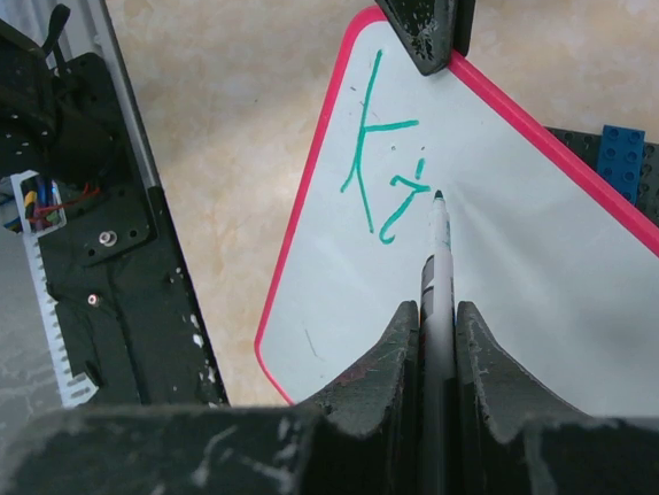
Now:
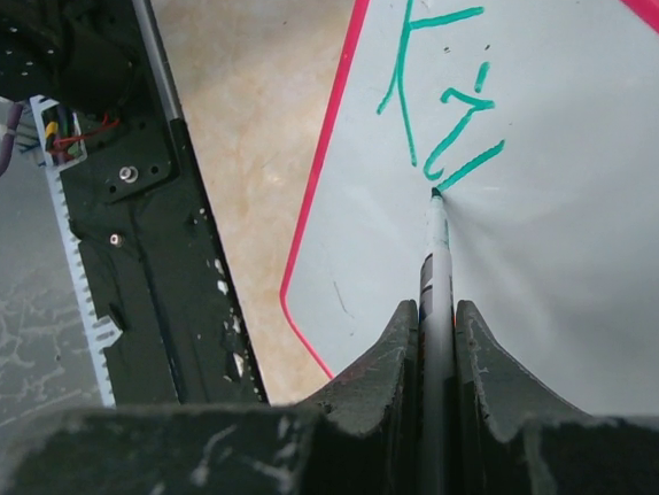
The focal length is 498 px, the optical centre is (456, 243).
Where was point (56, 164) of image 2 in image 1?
[34, 231]
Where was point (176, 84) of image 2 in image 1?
[154, 155]
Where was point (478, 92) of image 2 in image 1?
[417, 179]
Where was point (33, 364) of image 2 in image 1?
[4, 425]
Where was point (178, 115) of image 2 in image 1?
[156, 183]
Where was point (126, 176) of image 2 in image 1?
[106, 240]
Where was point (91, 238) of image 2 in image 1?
[68, 299]
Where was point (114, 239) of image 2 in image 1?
[91, 299]
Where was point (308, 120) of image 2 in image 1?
[277, 185]
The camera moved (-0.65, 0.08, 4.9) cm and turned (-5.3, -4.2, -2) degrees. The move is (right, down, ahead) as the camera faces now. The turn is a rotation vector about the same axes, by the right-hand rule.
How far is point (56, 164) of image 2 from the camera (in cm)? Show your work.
In image 1: (34, 231)
Lens distortion: too large to triangulate
Depth ~ 41.5 cm
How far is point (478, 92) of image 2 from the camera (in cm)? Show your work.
In image 1: (417, 179)
Lens distortion: small
Corrected for the turn = (417, 179) rotated by (5.3, 4.2, 2) degrees = (456, 131)
Shift in y = 131 - 92 = 39 px
Pixels from centre = 131 - 243 = -112 px
Depth = (focal length * move down - pixels from centre * move ahead) / shift = (498 * 0.08 - (-112) * 4.9) / 39 = (39.84 - (-548.8)) / 39 = 588.64 / 39 = 15.1 cm
